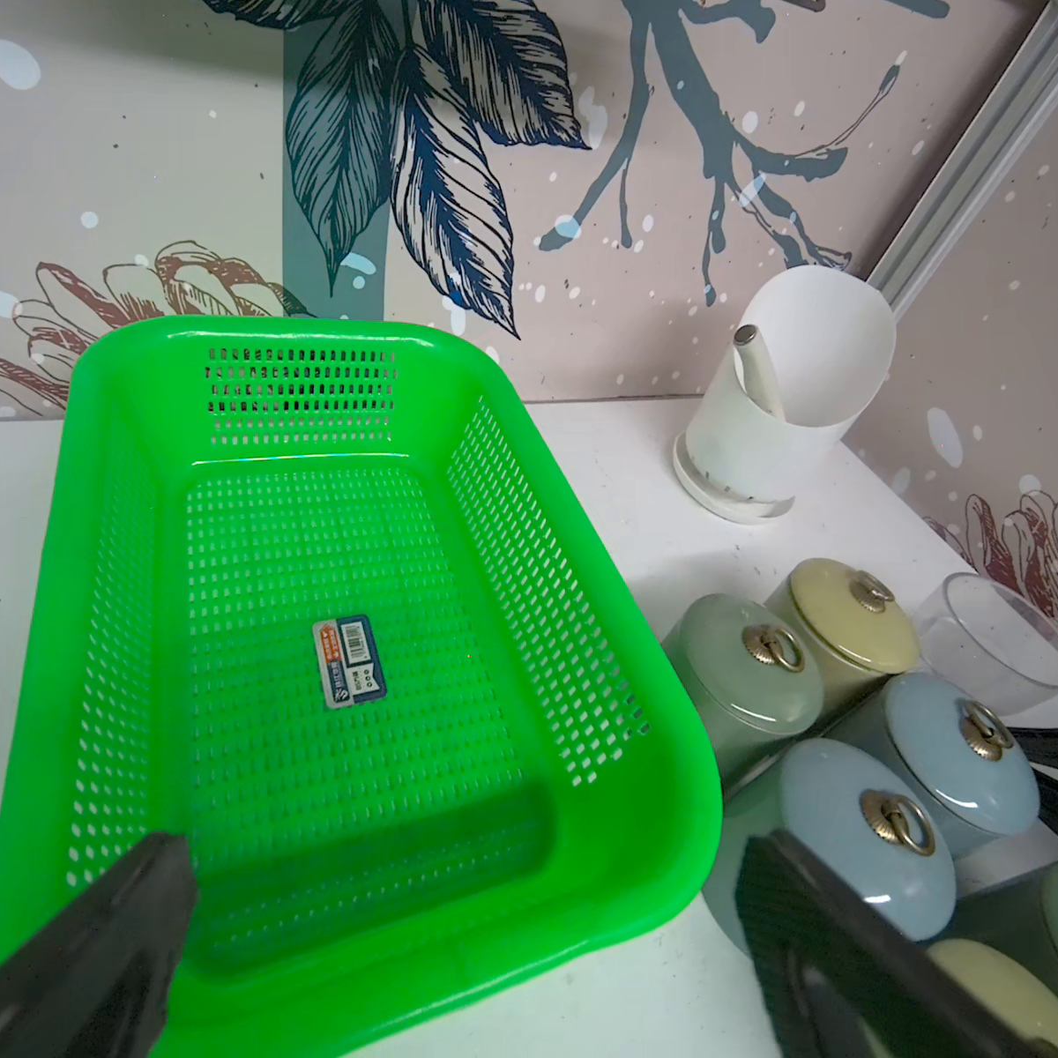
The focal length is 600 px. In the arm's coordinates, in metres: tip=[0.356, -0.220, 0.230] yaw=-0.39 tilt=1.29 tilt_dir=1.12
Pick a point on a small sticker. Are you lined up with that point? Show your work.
Small sticker: pixel (351, 662)
Spot straight below the gripper: (377, 1009)
Offset right in the picture ≈ -0.024 m
Offset up in the picture ≈ 0.168 m
Picture right, in the arm's axes = (cos(yaw), sin(yaw)) = (cos(-0.39), sin(-0.39)) = (0.925, -0.380)
Picture up, in the arm's axes = (-sin(yaw), cos(yaw)) = (0.380, 0.925)
Move = offset right · picture right + offset up · picture up = -0.024 · (0.925, -0.380) + 0.168 · (0.380, 0.925) = (0.042, 0.165) m
New position = tip + move = (0.356, -0.220) + (0.042, 0.165) = (0.398, -0.055) m
Length of the move = √(0.042² + 0.165²) = 0.170 m
Lined up (within 0.02 m)? 0.170 ≥ 0.02, so no
